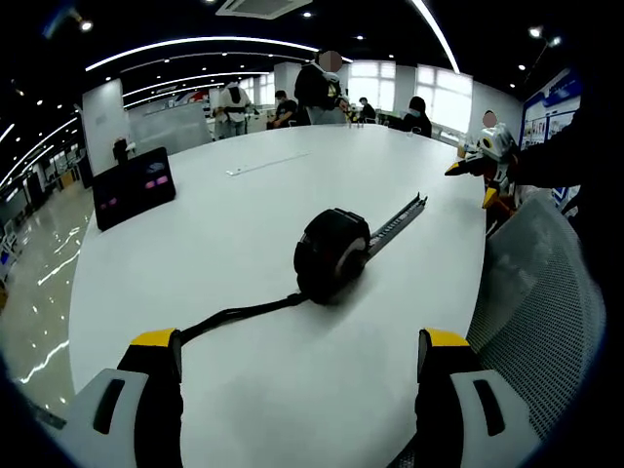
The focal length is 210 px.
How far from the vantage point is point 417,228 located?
33.2cm

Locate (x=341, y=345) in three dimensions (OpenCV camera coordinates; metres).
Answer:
(0.032, 0.103, 0.175)

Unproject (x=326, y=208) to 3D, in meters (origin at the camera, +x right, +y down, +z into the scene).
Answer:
(0.034, -0.054, 0.376)

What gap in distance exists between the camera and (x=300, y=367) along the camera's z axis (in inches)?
6.21

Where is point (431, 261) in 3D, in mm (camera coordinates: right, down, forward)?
(183, 36, 265)

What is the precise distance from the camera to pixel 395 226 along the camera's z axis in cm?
31.5

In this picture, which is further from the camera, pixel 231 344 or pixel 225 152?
pixel 225 152

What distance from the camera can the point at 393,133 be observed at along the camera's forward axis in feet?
4.520

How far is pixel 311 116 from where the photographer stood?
4.756 ft

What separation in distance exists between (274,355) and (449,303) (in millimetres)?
214

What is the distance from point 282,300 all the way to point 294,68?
728.6 centimetres

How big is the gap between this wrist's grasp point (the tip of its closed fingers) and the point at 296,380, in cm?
7.3

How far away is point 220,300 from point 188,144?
1.086 meters

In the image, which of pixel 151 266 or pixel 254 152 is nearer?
pixel 151 266

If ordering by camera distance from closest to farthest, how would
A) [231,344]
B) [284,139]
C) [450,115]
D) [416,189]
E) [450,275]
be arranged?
[231,344]
[450,275]
[416,189]
[284,139]
[450,115]

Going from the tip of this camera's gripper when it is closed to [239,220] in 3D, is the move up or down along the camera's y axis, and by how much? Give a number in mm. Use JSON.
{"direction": "up", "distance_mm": 87}

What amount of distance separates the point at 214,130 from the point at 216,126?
0.365 ft

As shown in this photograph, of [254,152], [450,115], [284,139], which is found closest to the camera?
[254,152]

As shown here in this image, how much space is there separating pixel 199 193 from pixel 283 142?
0.539m

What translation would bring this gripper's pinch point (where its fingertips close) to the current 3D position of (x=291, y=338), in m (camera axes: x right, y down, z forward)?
(-0.020, 0.038, 0.065)

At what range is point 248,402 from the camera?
0.127 meters

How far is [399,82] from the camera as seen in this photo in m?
4.070

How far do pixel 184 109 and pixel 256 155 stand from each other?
702 millimetres

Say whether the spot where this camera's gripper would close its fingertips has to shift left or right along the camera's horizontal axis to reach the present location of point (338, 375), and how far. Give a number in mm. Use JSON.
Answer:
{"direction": "right", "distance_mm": 24}

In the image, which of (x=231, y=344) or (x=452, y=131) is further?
(x=452, y=131)

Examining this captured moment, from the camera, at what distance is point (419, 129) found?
1656mm

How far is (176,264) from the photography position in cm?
25.1
